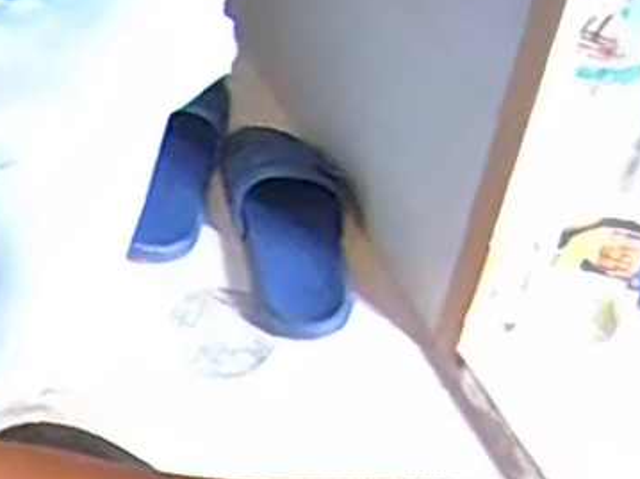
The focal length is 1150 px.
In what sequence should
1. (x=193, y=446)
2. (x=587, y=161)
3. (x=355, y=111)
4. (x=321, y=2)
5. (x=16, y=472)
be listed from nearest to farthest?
(x=16, y=472)
(x=587, y=161)
(x=193, y=446)
(x=321, y=2)
(x=355, y=111)

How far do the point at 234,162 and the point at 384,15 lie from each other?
27.5 centimetres

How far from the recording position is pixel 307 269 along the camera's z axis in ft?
3.82

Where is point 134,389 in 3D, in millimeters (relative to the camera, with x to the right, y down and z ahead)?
(-172, 139, 1067)

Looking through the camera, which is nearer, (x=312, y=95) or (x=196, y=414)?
(x=196, y=414)

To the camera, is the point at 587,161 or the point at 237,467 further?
the point at 237,467

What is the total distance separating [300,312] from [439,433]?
172 mm

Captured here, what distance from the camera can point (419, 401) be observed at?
1.12 m

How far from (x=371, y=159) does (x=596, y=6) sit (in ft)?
2.84

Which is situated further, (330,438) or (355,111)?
(355,111)

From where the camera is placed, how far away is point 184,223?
3.811ft

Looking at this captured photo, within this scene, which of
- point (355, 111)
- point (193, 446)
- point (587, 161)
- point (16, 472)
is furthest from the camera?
point (355, 111)

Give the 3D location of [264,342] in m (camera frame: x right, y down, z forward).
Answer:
(-0.054, 0.101, 1.131)

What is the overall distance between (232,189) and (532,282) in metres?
0.34

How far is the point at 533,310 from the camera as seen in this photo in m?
1.09

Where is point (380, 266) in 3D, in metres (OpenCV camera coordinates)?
(0.064, 0.028, 1.257)

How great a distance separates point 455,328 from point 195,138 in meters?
0.33

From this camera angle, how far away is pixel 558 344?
3.657 feet

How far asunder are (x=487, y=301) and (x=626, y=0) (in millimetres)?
329

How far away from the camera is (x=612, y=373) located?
114.0 cm

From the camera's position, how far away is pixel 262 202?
1.21 metres

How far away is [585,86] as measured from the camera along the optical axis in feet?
2.99

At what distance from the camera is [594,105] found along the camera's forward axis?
0.93 metres
